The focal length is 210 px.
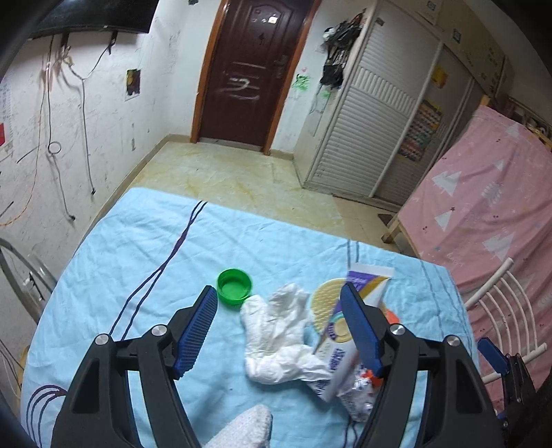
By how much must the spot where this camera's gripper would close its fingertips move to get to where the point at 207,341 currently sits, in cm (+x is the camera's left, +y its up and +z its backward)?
(5.6, -5.1, -1.9)

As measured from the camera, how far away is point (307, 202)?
1.791 metres

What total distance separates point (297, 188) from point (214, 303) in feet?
6.179

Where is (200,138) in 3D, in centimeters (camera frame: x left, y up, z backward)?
(85.8, 109.2, -209.7)

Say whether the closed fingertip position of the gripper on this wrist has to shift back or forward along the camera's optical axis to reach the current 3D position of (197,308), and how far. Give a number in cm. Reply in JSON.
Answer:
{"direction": "back", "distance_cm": 4.2}

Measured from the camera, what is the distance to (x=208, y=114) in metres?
1.921

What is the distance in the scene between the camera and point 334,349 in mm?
140

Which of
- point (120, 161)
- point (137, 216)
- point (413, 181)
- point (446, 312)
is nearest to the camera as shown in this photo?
point (137, 216)

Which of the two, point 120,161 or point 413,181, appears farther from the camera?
point 413,181

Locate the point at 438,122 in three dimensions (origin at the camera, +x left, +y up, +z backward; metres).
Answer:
(-1.667, 1.161, -1.469)

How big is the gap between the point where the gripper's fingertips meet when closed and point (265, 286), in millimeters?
77

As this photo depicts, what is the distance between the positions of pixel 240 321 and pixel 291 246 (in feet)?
0.376

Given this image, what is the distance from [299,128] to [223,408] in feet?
7.845

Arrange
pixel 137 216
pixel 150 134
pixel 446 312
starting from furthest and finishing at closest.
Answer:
pixel 150 134 > pixel 446 312 > pixel 137 216

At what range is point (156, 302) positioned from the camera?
6.16 inches

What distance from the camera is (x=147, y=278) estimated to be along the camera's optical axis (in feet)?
0.553

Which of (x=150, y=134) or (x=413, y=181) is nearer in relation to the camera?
(x=150, y=134)

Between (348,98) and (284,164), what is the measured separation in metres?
1.045

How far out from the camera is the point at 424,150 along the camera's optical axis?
1718 millimetres

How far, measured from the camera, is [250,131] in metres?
2.115

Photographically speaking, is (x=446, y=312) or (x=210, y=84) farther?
(x=210, y=84)

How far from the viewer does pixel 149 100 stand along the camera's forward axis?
1.236 m

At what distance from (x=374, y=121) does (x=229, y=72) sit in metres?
1.469

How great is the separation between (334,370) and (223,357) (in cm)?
8.6

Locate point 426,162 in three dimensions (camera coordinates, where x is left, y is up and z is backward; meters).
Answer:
(-1.656, 0.806, -1.822)

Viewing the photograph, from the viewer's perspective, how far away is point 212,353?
14.3 cm

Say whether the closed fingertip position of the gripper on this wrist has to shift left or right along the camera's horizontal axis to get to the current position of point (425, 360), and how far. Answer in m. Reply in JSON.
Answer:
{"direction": "right", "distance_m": 0.058}
